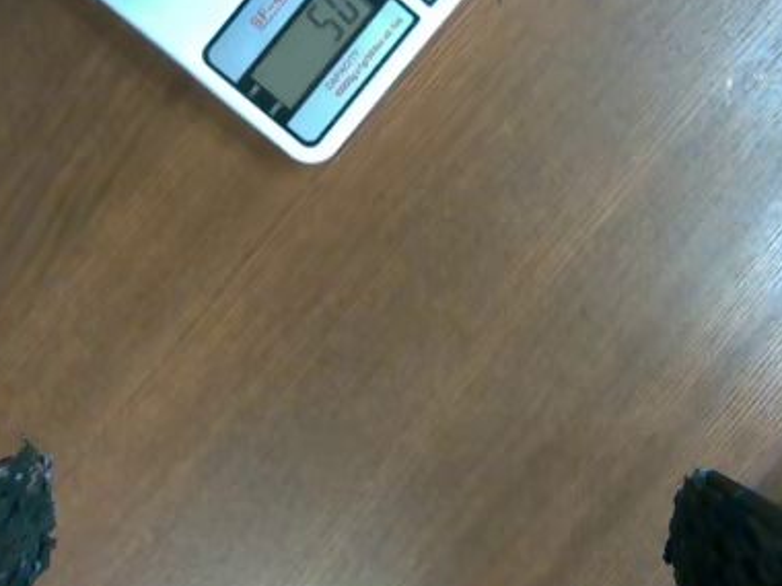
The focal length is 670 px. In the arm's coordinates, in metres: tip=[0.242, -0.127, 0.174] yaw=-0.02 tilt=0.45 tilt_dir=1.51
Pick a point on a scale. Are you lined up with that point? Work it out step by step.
Scale: pixel (293, 7)
Where the gripper would land: (364, 341)
Gap right in the picture ≈ -0.028 m
Gap up in the picture ≈ 0.131 m
Picture right, in the arm's axes = (cos(yaw), sin(yaw)) = (cos(-0.02), sin(-0.02)) = (1.000, -0.020)
Picture up, in the arm's axes = (-sin(yaw), cos(yaw)) = (0.020, 1.000)
Move = gap right × picture right + gap up × picture up = -0.028 × (1.000, -0.020) + 0.131 × (0.020, 1.000) = (-0.025, 0.132) m
Target = tip + move = (0.242, -0.127) + (-0.025, 0.132) = (0.217, 0.005) m
Distance to move = √((-0.025)² + 0.132²) = 0.134 m
Lined up (within 0.02 m)? 0.134 ≥ 0.02, so no
